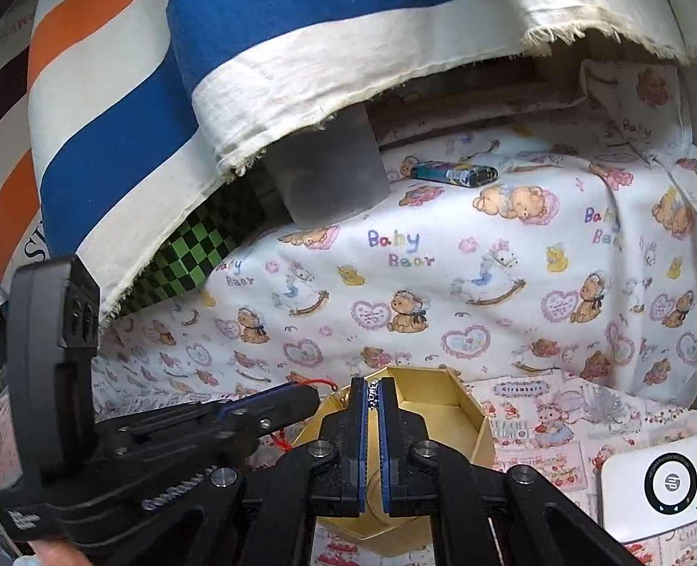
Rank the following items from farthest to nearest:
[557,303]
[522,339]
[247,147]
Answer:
[522,339] → [557,303] → [247,147]

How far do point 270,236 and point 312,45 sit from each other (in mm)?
146

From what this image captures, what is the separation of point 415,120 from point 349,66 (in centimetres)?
14.9

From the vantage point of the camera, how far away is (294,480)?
0.065m

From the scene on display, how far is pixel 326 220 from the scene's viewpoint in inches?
8.14

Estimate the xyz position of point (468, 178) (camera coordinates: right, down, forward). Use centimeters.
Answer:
(6.9, -6.3, 16.8)

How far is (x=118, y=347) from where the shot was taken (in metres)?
0.360

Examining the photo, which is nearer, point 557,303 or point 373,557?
point 373,557

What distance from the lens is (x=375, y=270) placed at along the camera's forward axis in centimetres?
19.5

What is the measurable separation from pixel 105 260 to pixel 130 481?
15.0 centimetres

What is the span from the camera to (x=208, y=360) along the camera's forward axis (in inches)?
11.96

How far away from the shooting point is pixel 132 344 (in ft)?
1.113

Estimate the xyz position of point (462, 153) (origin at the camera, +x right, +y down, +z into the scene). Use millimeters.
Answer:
(92, -110, 233)

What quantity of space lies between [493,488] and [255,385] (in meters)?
0.284

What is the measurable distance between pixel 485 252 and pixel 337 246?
0.088 metres

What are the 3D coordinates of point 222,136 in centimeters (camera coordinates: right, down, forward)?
(-5.6, -6.5, 11.9)

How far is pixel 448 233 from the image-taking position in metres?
0.166

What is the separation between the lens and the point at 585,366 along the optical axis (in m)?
0.187

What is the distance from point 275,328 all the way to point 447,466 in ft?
0.663

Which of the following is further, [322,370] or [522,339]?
[322,370]

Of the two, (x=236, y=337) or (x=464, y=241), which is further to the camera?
(x=236, y=337)

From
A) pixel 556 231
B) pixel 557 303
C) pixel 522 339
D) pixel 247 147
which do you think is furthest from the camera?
pixel 522 339

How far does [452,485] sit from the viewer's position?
0.193 feet
